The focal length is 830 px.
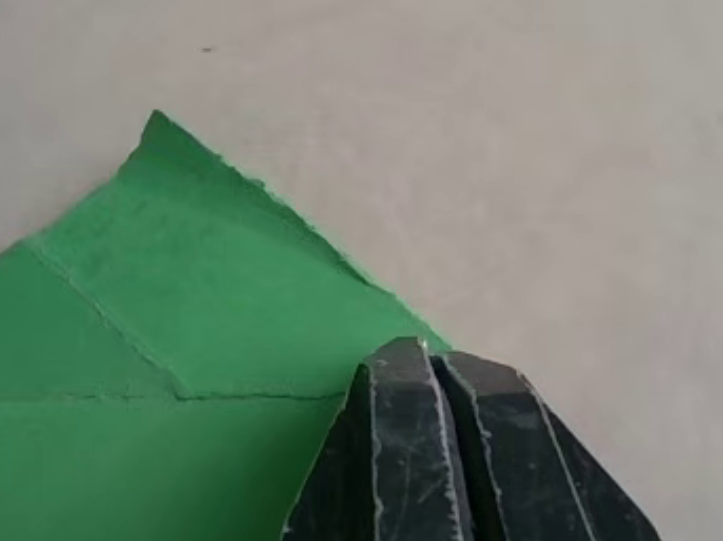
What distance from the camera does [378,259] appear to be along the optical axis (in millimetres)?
118

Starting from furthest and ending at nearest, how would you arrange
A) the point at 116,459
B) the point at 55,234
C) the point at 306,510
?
the point at 55,234
the point at 116,459
the point at 306,510

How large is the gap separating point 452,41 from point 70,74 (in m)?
0.07

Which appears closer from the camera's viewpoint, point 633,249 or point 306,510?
point 306,510

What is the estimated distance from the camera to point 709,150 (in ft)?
0.44

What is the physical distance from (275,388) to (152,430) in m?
0.01

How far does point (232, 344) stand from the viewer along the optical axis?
108mm

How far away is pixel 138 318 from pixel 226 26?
6.9 centimetres

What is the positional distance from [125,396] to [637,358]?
67 mm

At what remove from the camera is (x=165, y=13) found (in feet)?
0.52

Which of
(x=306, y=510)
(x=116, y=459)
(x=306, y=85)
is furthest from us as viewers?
(x=306, y=85)

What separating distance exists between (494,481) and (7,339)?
0.07m

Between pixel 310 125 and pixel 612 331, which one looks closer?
pixel 612 331

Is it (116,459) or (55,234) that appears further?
(55,234)

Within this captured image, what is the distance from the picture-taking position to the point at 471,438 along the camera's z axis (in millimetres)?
72

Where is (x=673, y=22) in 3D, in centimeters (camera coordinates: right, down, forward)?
(5.9, -4.7, 15.3)

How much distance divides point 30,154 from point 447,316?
0.07m

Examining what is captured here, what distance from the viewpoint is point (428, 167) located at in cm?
13.0

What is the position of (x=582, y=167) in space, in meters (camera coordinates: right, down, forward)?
(0.035, -0.016, 0.131)

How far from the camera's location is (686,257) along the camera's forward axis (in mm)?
120

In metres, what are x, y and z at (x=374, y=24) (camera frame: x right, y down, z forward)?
(0.002, -0.046, 0.154)

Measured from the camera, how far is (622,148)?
133mm

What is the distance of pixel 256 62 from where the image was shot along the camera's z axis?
0.15 m
